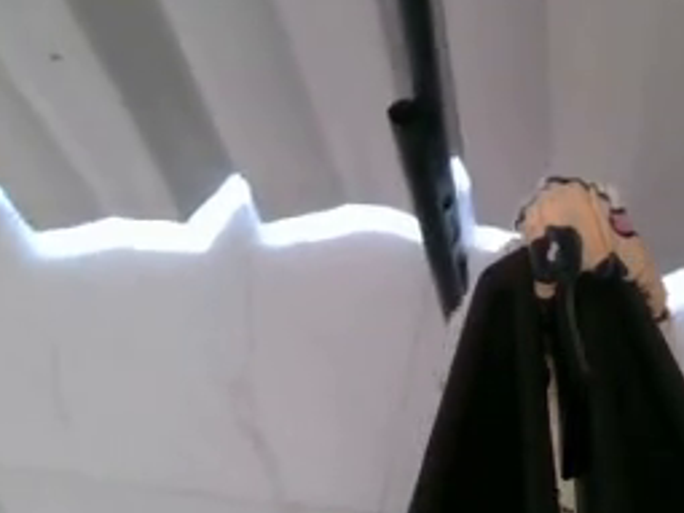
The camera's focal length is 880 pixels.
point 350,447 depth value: 1.24 m
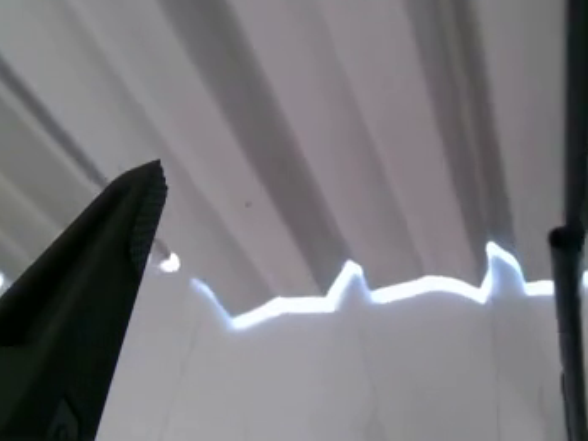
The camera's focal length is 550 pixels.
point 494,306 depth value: 1.19 m
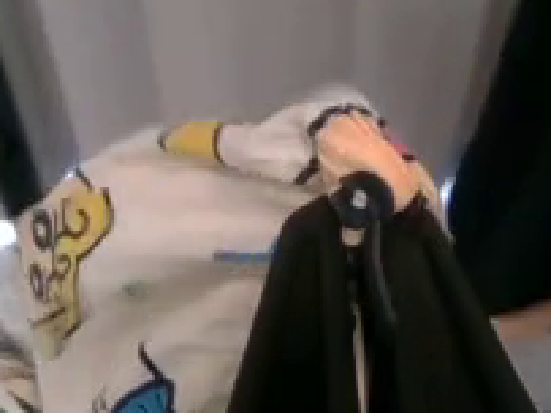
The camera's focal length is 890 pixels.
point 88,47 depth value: 1.05 m
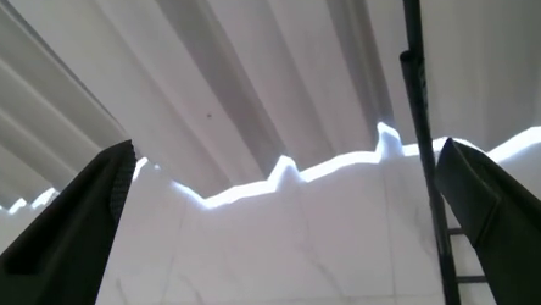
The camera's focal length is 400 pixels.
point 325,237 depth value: 1.24 m
